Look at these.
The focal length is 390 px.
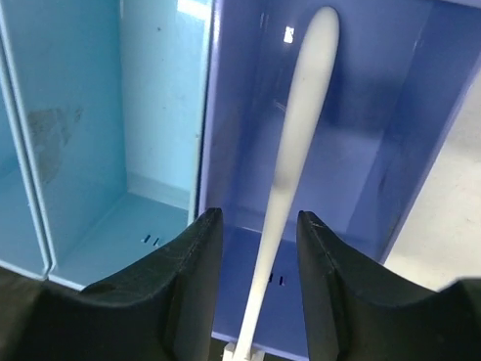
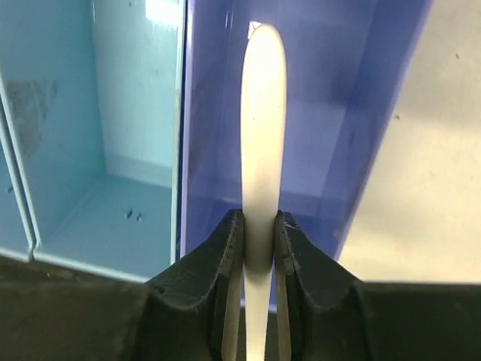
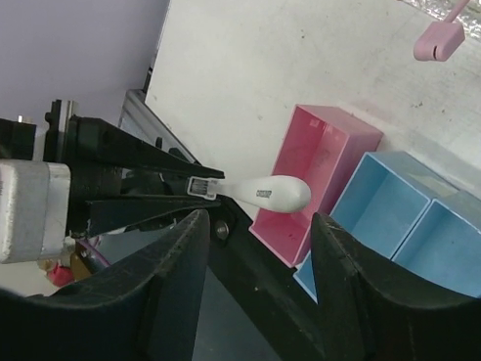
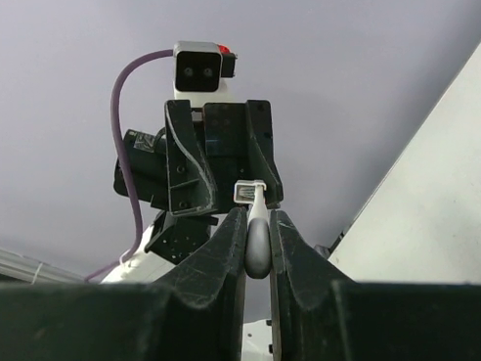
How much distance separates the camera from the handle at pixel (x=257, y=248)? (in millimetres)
114
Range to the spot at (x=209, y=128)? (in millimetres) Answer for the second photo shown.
189
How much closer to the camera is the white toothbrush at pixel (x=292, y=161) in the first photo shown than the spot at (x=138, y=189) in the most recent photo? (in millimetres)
248
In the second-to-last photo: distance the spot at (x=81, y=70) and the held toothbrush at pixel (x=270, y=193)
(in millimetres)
665
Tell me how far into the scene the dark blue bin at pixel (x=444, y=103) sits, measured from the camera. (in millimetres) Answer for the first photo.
111
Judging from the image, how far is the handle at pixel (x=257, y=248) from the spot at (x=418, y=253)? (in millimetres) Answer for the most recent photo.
559
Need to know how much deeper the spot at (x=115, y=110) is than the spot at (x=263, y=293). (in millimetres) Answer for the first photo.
35
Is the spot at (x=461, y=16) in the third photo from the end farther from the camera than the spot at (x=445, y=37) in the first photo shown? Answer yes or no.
yes
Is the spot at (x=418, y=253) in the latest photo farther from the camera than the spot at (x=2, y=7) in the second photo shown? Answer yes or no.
yes
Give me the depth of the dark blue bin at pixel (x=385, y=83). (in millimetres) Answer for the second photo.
137
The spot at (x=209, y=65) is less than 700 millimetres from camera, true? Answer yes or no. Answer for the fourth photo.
yes
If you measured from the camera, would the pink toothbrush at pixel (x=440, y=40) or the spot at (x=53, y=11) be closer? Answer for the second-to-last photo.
pink toothbrush at pixel (x=440, y=40)
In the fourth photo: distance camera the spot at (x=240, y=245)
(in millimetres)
107
